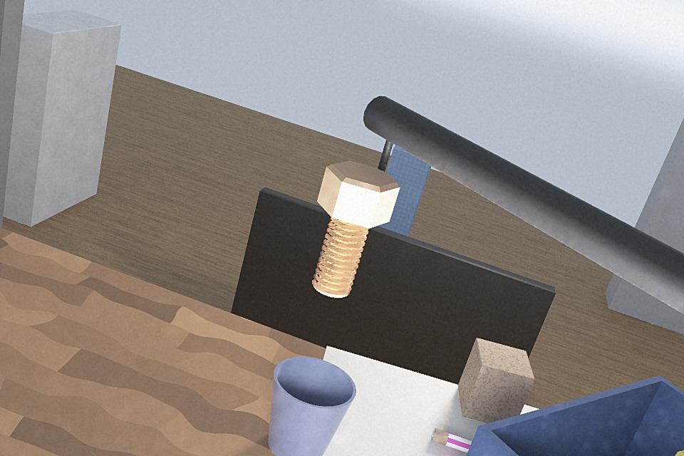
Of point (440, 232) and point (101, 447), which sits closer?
point (101, 447)

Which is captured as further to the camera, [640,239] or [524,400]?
[524,400]

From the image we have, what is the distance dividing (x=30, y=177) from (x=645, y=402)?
264.0 cm

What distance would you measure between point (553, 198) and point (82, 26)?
3.069m

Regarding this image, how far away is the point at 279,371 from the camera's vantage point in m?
0.741

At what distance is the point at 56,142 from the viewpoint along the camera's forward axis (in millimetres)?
2987

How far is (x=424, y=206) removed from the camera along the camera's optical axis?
4.520m

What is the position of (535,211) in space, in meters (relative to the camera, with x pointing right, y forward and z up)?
(0.045, 0.175, 0.004)

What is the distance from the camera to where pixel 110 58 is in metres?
3.166

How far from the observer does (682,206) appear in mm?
3566

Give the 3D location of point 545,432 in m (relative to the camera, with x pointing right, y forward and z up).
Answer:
(0.196, 0.727, -0.197)

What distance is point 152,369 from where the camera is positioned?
0.814m

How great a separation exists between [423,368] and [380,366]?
1.326 meters

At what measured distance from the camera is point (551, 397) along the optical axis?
286.8 cm

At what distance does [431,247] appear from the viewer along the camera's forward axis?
211.5 cm

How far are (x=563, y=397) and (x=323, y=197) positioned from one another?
2.892 meters

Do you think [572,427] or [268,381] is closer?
[572,427]
